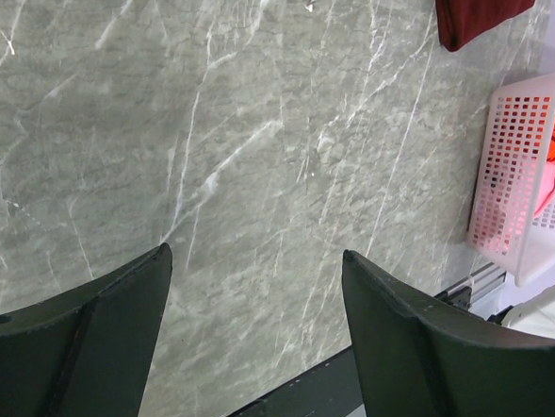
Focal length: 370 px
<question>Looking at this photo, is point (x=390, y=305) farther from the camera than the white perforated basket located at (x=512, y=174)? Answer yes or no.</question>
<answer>no</answer>
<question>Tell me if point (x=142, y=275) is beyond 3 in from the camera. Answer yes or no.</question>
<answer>yes</answer>
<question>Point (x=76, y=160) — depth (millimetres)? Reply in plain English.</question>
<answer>From where the picture was taken, point (x=76, y=160) is about 249 mm away.</answer>
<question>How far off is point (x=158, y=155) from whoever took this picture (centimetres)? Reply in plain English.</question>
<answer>Along the camera's viewing axis, point (x=158, y=155) is 28.5 cm out.</answer>
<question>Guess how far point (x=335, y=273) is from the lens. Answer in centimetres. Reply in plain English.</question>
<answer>In camera coordinates, point (x=335, y=273) has a depth of 45.8 cm.</answer>
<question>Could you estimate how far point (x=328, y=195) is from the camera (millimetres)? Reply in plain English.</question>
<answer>Along the camera's viewing axis, point (x=328, y=195) is 417 mm out.</answer>
